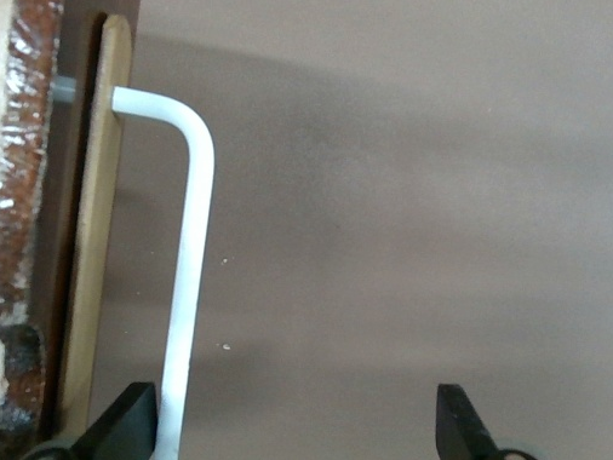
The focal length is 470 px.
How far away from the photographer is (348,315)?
31.4 centimetres

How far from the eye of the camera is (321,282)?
0.31m

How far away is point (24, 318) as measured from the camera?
113 mm

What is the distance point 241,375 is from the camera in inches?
11.90

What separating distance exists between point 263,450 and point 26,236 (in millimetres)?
244

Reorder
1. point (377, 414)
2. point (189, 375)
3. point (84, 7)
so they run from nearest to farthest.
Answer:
1. point (84, 7)
2. point (189, 375)
3. point (377, 414)

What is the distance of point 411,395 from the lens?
12.67 inches

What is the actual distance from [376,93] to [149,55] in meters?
0.15

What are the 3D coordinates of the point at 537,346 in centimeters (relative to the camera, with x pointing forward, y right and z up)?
(33.9, 17.2, -8.7)

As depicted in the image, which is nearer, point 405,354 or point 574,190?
point 405,354

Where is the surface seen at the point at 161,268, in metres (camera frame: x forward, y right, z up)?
(0.294, -0.089, -0.024)

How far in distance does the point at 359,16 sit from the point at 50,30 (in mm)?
247

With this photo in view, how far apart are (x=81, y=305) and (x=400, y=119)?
0.24 metres

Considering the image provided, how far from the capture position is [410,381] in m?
0.32

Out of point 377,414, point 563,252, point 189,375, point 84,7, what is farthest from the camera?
point 563,252

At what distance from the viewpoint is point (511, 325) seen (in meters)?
0.34

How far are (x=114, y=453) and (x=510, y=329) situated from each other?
29.2 centimetres

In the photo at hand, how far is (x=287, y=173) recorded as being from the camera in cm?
30.7

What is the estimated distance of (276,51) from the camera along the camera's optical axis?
0.30 metres

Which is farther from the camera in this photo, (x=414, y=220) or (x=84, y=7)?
(x=414, y=220)

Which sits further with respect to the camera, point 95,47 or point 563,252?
point 563,252

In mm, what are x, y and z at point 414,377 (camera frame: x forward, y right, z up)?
(322, 76, -103)

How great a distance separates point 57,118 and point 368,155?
0.23m
